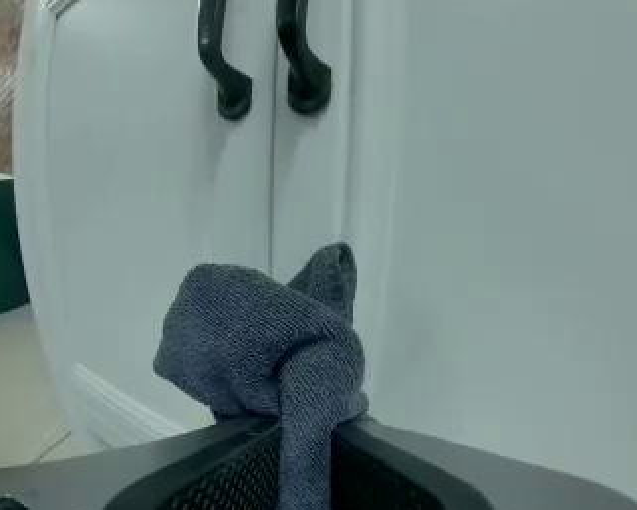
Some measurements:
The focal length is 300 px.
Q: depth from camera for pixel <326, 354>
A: around 3.9 inches
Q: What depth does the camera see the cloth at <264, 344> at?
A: around 3.8 inches
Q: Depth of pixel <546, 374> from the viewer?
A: around 3.8 inches
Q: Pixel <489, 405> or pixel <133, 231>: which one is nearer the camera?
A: pixel <489, 405>
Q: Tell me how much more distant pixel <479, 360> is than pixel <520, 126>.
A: around 0.8 inches
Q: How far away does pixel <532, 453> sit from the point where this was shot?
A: around 4.2 inches
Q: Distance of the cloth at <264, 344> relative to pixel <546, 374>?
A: around 4.3 inches
